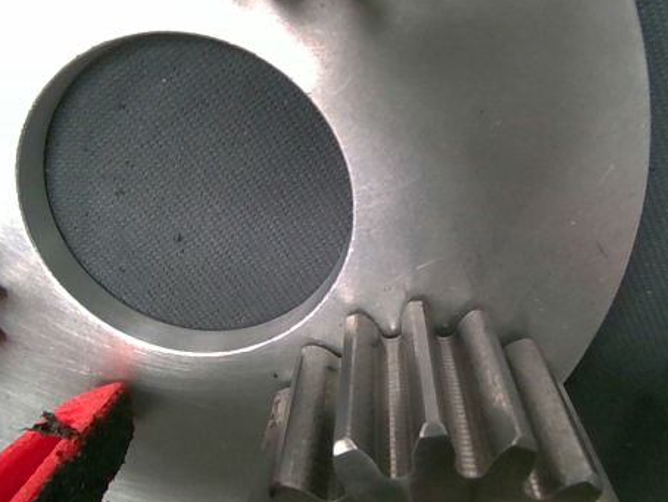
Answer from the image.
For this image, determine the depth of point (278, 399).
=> Close to 0.097 m.
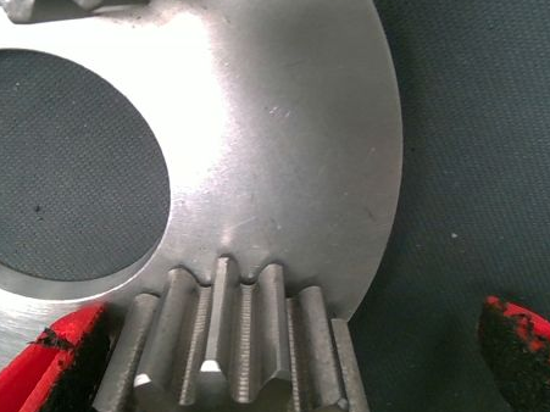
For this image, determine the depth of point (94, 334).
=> Close to 0.092 m.
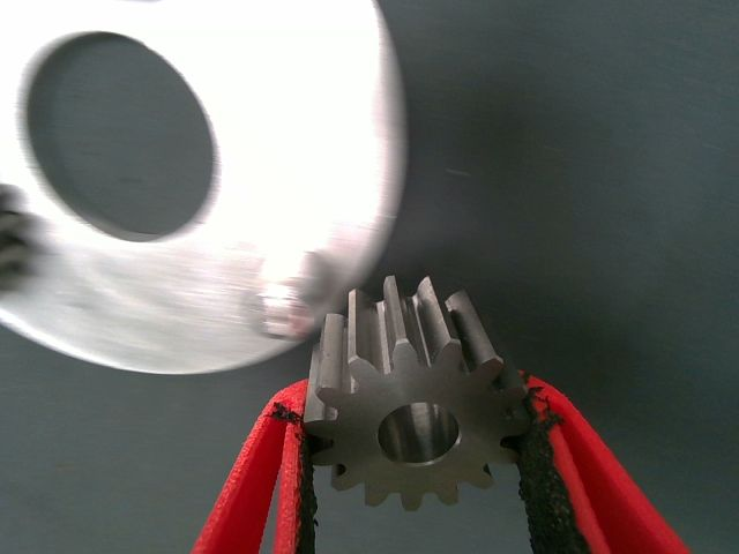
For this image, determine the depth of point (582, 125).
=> Close to 0.116 m.
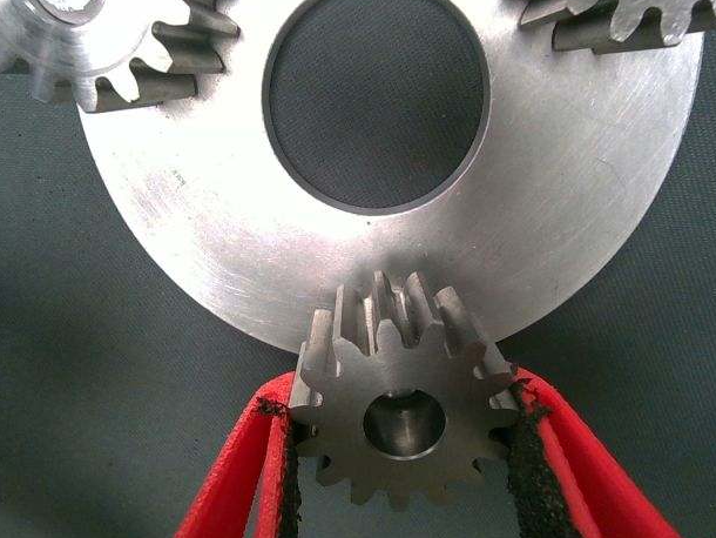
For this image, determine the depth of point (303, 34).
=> Close to 0.099 m.
